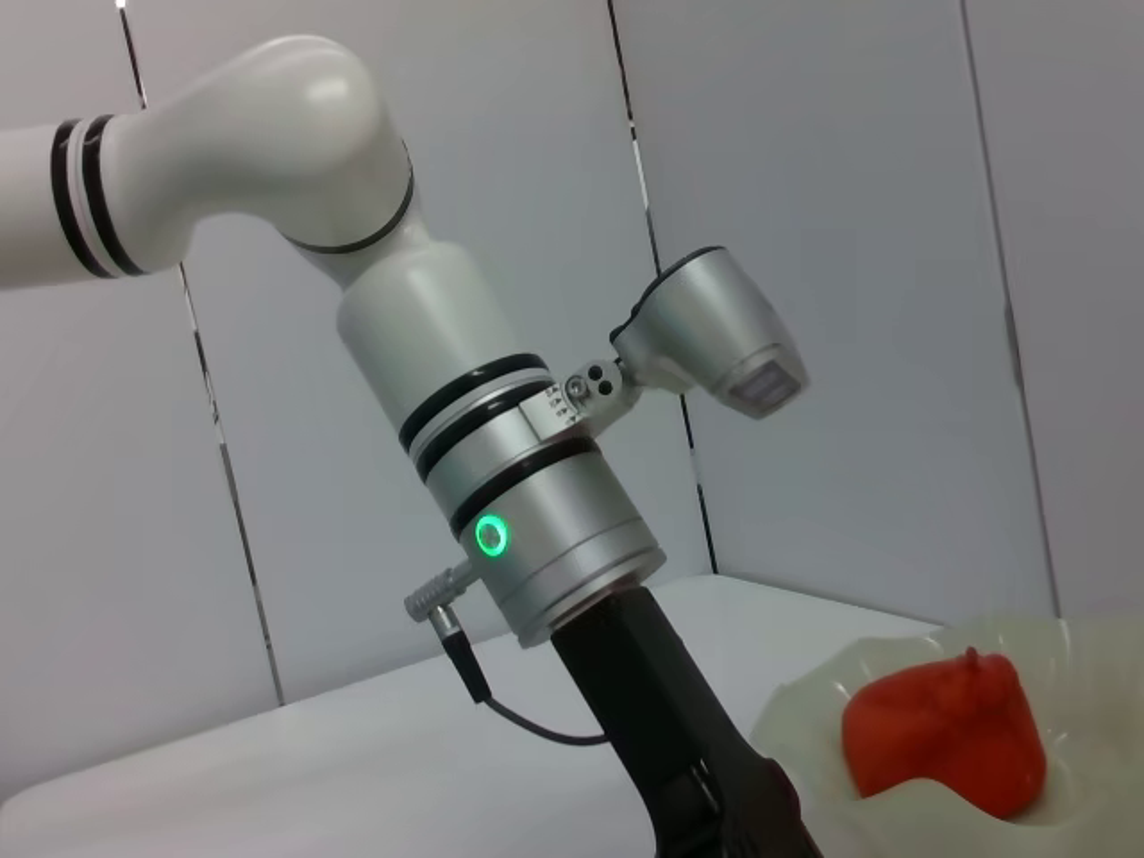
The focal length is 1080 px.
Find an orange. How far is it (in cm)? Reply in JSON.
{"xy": [944, 730], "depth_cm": 46.8}
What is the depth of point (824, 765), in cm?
49.9
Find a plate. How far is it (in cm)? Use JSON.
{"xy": [1091, 751], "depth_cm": 51.0}
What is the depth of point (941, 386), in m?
0.701
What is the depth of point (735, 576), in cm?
101.3
